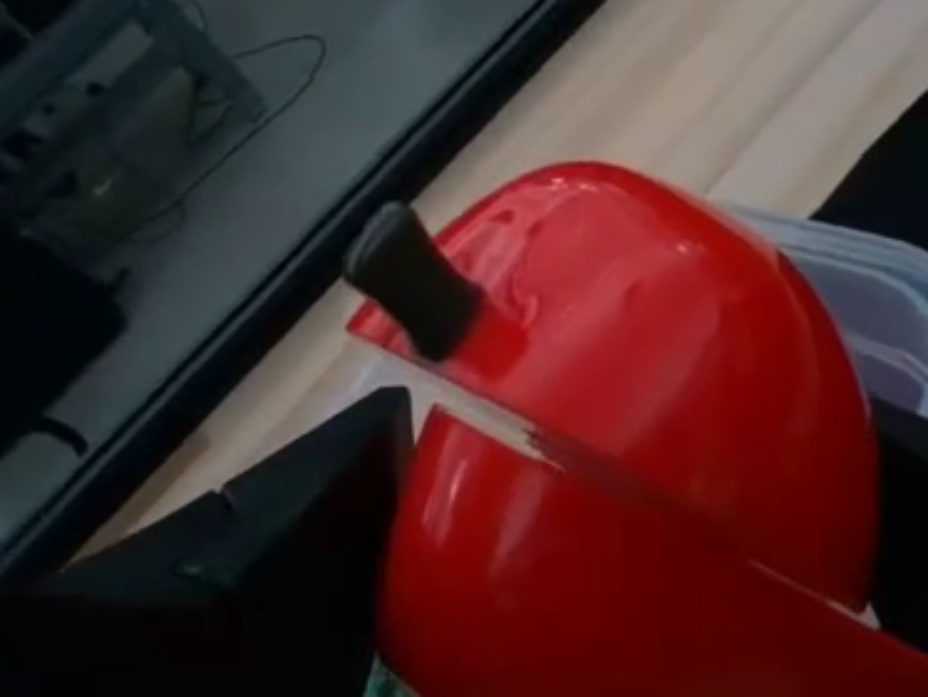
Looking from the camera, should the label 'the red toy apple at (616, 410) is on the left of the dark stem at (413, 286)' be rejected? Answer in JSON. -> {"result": "yes"}
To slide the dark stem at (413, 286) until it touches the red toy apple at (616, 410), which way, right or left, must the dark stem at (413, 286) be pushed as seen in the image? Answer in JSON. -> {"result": "right"}
